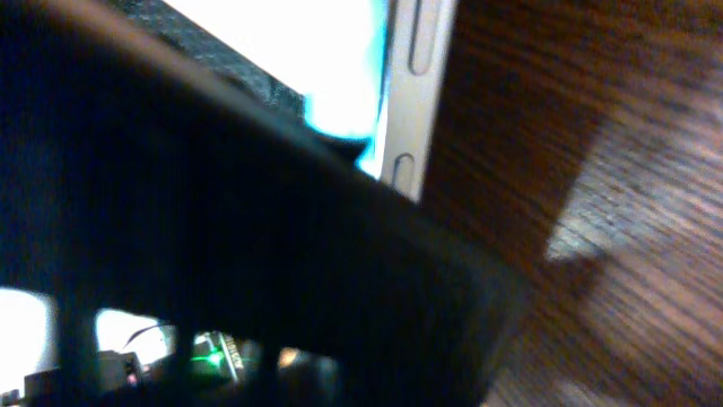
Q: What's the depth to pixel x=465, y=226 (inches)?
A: 3.0 in
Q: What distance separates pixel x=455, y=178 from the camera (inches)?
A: 3.0 in
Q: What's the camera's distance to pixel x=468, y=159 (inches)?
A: 2.8 in
